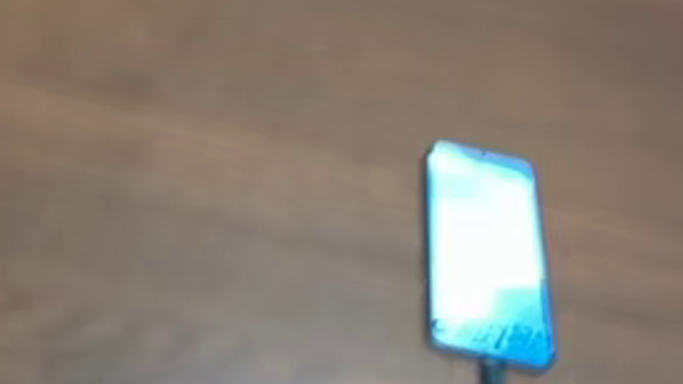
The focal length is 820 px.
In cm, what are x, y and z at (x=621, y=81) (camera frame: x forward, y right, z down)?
(72.7, 22.4, -9.2)

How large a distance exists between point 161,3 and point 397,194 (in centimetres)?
23.5

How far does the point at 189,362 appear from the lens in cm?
44.4

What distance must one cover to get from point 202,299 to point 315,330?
0.068 metres

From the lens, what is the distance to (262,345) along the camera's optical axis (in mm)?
465

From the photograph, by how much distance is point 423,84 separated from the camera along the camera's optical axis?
2.137 ft

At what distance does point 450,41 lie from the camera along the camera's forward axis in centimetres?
69.7

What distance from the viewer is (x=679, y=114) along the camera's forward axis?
0.722 m

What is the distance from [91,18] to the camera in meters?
0.585

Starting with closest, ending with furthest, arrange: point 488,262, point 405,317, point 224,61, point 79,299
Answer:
point 79,299 < point 405,317 < point 488,262 < point 224,61

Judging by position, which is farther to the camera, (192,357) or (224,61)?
(224,61)

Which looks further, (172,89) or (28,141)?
(172,89)

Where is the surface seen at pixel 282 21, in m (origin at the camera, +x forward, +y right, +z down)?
(0.650, -0.048, -0.136)

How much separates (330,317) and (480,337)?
90 millimetres

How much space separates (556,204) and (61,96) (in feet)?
1.156

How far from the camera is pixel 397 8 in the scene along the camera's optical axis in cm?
70.4

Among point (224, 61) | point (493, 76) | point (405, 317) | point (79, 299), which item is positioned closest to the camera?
point (79, 299)

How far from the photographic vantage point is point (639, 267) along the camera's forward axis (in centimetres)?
59.8

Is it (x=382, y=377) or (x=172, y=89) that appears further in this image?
(x=172, y=89)

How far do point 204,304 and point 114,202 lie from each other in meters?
0.088

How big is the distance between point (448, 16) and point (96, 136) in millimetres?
335

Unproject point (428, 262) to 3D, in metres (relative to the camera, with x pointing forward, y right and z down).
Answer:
(0.541, 0.052, 0.044)

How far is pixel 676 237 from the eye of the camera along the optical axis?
62.7 cm
